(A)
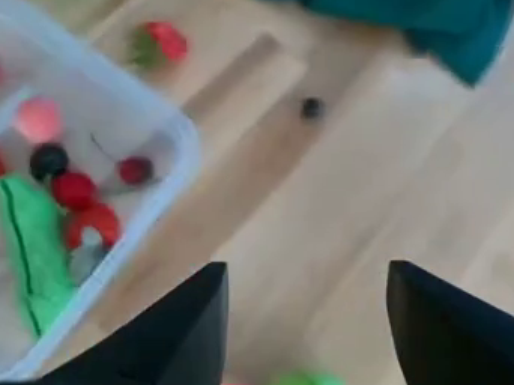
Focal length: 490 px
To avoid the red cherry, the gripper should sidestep right.
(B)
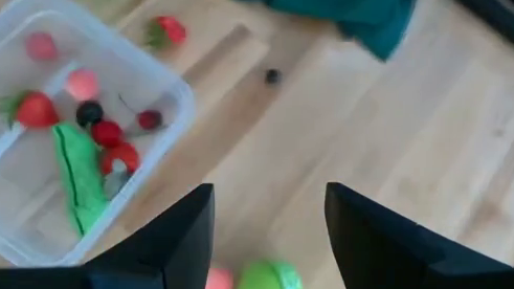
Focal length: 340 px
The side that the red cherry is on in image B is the left.
